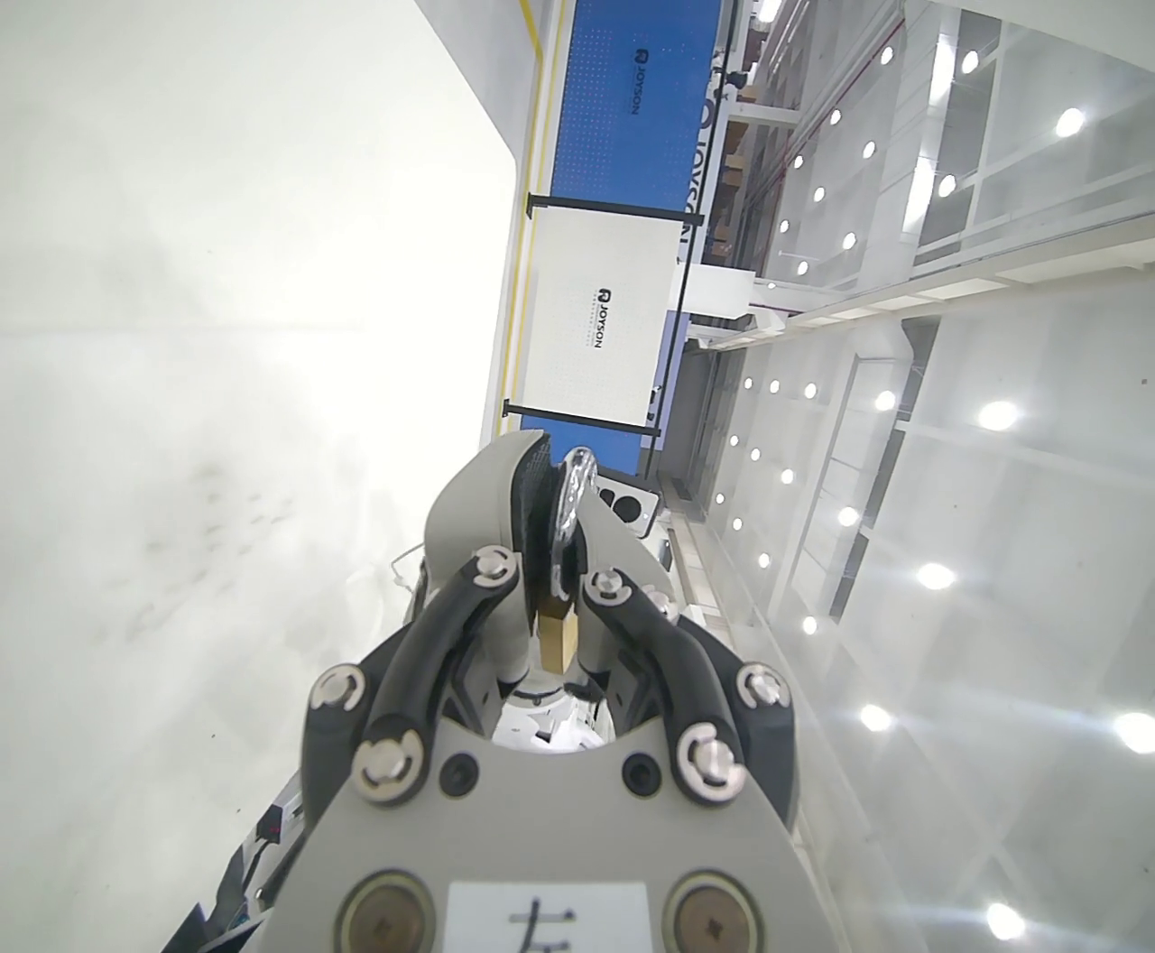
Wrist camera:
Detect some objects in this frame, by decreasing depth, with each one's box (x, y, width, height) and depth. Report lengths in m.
- blue partition panel: [520, 415, 122, 59], 3.209 m
- white partition panel: [521, 208, 160, 218], 2.876 m
- blue partition panel: [550, 0, 170, 210], 2.393 m

